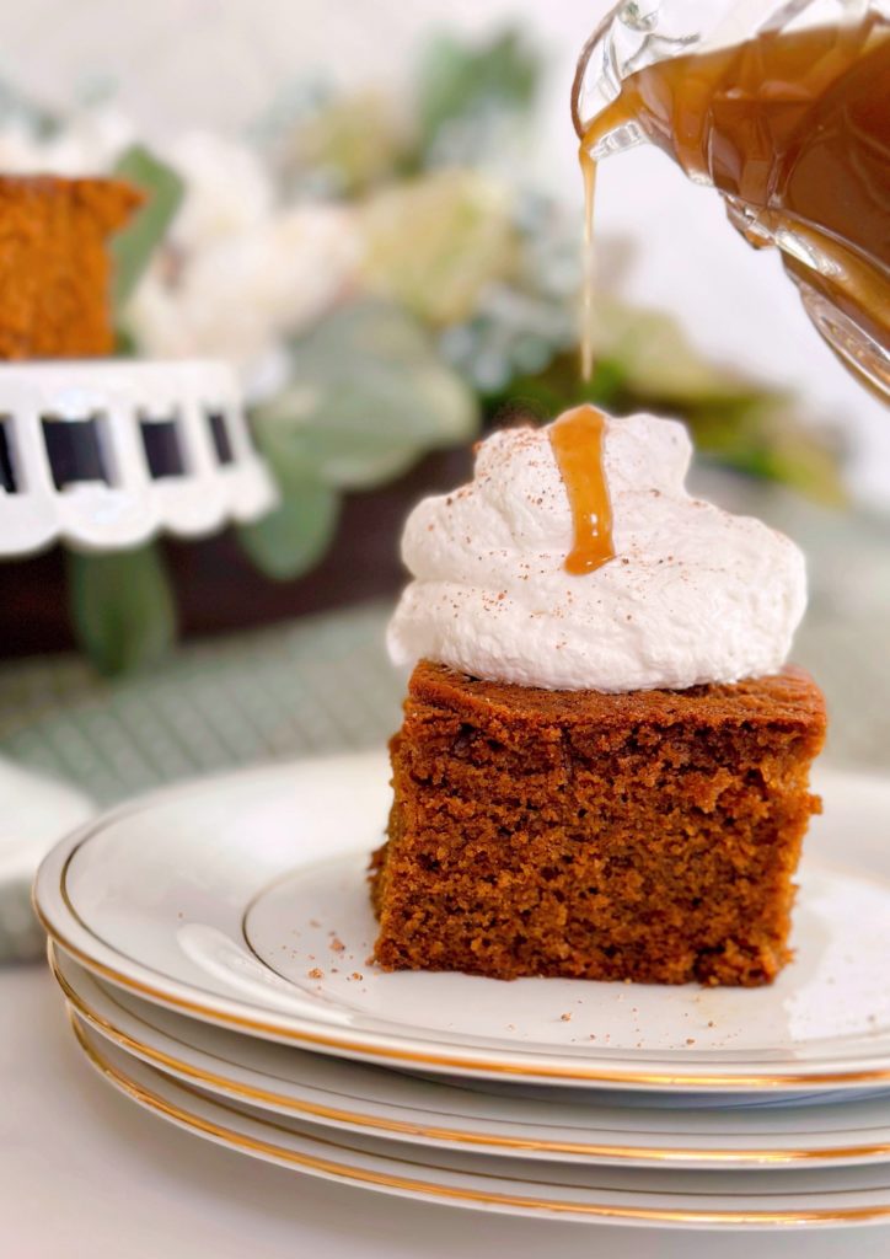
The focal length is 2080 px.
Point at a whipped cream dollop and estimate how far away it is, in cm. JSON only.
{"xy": [611, 611], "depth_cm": 33.4}
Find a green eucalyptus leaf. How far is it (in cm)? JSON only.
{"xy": [364, 402], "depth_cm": 53.1}
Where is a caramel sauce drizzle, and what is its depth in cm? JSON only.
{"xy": [584, 486], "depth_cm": 34.5}
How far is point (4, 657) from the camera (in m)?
0.550
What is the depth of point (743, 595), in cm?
33.7
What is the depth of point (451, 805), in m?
0.334
